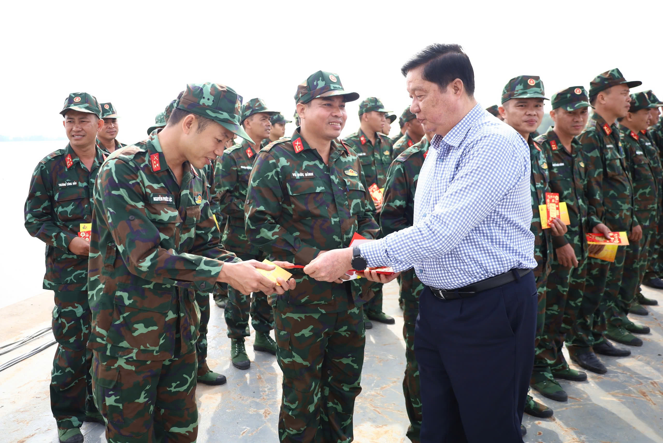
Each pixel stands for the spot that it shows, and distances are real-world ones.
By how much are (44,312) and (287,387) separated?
4479mm

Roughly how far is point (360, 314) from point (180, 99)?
1626mm

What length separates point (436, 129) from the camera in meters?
2.10

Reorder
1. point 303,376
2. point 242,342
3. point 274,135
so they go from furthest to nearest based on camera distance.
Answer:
point 274,135, point 242,342, point 303,376

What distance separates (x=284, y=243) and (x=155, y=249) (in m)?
0.85

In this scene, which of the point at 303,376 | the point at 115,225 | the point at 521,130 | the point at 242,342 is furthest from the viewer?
the point at 242,342

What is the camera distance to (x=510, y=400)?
194 cm

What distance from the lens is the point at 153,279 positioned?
2.04 metres

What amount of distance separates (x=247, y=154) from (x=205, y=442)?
3.17 meters

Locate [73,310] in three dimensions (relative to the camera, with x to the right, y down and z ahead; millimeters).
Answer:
(-1864, 644, 3326)

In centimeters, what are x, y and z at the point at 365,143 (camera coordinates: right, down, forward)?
(50, -117, 691)

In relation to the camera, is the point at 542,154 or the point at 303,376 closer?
the point at 303,376

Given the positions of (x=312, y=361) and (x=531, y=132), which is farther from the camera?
(x=531, y=132)

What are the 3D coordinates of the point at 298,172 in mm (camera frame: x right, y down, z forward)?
(-202, -301, 2830)

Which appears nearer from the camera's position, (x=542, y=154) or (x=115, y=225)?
(x=115, y=225)

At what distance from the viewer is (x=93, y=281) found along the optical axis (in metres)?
2.22

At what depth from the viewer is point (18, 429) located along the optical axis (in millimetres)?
3350

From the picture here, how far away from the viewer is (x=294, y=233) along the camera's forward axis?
2.82 metres

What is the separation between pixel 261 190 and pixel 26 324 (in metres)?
4.25

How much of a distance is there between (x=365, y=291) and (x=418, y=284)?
18.7 inches

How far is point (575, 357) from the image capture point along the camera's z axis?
4.49 meters

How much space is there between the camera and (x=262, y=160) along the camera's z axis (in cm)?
288

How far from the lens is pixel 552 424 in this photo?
135 inches
